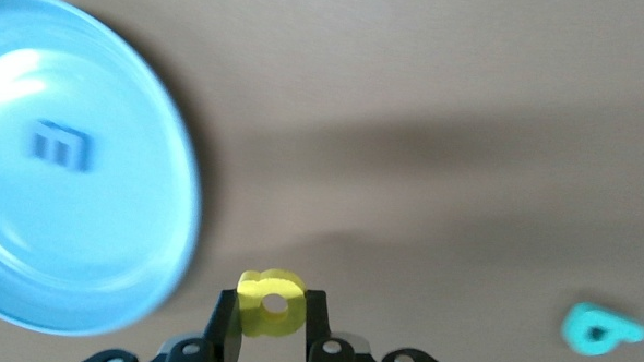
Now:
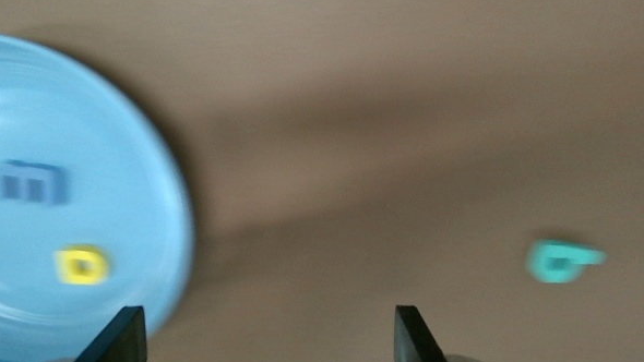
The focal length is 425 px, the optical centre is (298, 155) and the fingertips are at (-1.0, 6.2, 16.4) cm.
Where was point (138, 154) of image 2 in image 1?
[162, 136]
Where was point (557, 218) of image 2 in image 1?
[603, 282]
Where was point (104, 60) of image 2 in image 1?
[147, 38]
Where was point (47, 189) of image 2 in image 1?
[72, 154]
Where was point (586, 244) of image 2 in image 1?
[630, 316]
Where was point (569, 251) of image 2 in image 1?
[610, 321]
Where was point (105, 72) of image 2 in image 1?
[146, 53]
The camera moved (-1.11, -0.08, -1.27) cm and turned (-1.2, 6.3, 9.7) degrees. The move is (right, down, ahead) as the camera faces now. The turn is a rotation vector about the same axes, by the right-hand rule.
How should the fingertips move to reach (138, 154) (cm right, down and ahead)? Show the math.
Match in image 1: (162, 136)
Lens distortion: small
With the camera's turn undone = (162, 136) rotated by (1.2, -6.3, -9.7) degrees = (106, 154)
Disparity in x = 106 − 138 = -32 px
Pixels from centre = 106 − 298 = -192 px
Depth = (focal length × move right − pixels from centre × move ahead) / disparity = (425 × (-1.11) − (-192) × (-1.27)) / (-32) = (-471.75 − 243.84) / (-32) = -715.59 / (-32) = 22.4 cm
Right of the camera = (x − centre x) × depth / focal length = (138 − 298) × 22.4 / 425 = -8.4 cm
Down from the camera = (y − centre y) × depth / focal length = (154 − 155) × 22.4 / 425 = -0.1 cm
From the fingertips = (right, down, depth) − fingertips = (-8.4, -0.1, 22.4) − (-1.0, 6.2, 16.4) = (-7.4, -6.3, 6.0) cm
Between the fingers? no
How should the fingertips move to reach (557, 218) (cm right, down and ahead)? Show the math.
Match in image 1: (603, 282)
Lens distortion: small
With the camera's turn undone = (603, 282) rotated by (1.2, -6.3, -9.7) degrees = (551, 219)
Disparity in x = 551 − 557 = -6 px, too small to triangulate
Estimated depth ≈ 25.0 cm
Right of the camera ≈ 15.4 cm
Down from the camera ≈ 3.8 cm
From the fingertips = (right, down, depth) − fingertips = (15.4, 3.8, 25.0) − (-1.0, 6.2, 16.4) = (16.4, -2.4, 8.6) cm
Between the fingers? no
